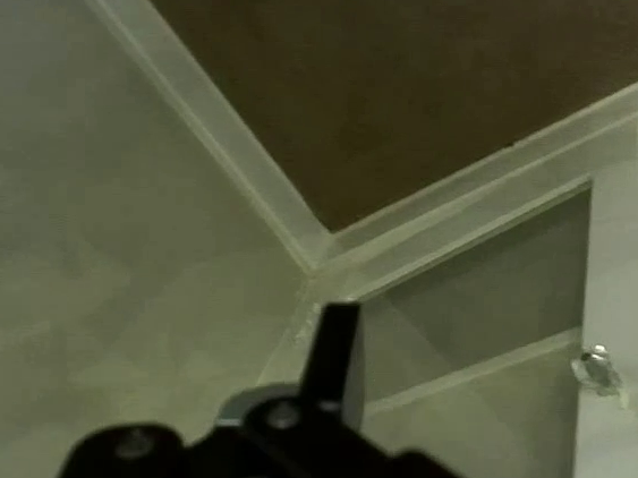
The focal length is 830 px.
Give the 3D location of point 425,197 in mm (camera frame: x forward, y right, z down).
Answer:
(1132, 147, -57)

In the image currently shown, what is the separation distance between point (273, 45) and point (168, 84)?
14.6 centimetres

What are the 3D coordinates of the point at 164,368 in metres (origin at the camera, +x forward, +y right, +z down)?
(0.930, -0.162, 0.139)

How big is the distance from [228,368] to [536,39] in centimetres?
54.6

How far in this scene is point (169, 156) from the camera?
1.071 meters

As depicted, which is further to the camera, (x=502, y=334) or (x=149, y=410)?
(x=502, y=334)

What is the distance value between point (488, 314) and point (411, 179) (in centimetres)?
22.0

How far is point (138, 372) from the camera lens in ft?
2.961

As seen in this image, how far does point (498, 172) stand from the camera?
3.447 feet

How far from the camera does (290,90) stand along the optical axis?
1.146 meters

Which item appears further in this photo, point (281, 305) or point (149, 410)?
point (281, 305)

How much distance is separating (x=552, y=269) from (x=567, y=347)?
0.287 m

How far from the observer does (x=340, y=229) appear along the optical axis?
4.094 feet

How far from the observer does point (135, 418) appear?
87.7 centimetres

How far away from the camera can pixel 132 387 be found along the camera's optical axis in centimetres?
89.0

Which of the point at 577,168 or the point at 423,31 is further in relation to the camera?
the point at 423,31

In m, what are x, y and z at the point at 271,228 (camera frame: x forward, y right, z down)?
(1.170, -0.063, -0.015)

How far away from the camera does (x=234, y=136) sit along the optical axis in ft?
3.840

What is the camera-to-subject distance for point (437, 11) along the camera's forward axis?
1.020 metres

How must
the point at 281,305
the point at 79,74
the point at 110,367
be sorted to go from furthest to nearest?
the point at 281,305 → the point at 79,74 → the point at 110,367

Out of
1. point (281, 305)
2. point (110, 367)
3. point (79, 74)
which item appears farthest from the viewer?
point (281, 305)

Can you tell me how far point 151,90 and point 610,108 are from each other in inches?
22.77

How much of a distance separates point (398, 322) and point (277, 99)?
35.0 cm
